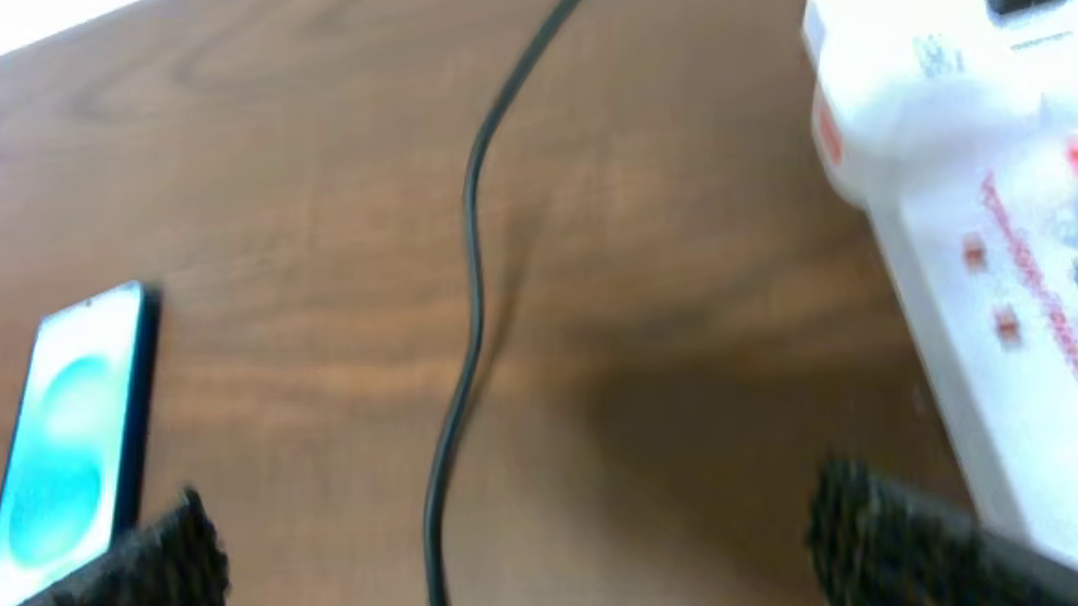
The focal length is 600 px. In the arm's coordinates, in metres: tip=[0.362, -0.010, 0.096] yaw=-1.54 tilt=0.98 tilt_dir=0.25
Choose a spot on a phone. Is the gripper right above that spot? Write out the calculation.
Phone: at (67, 511)
Going straight down, the gripper lands at: (599, 593)
Error right in the picture ≈ -0.225 m
Error up in the picture ≈ 0.035 m
Picture right, in the arm's axes = (cos(yaw), sin(yaw)) = (cos(-1.54), sin(-1.54)) = (0.031, -1.000)
Picture up, in the arm's axes = (-sin(yaw), cos(yaw)) = (1.000, 0.031)
Move = error right × picture right + error up × picture up = -0.225 × (0.031, -1.000) + 0.035 × (1.000, 0.031) = (0.028, 0.226) m
Goal = tip + move = (0.362, -0.010) + (0.028, 0.226) = (0.390, 0.216) m
Length of the move = √(0.028² + 0.226²) = 0.228 m
Lined up (within 0.02 m)? 0.228 ≥ 0.02, so no
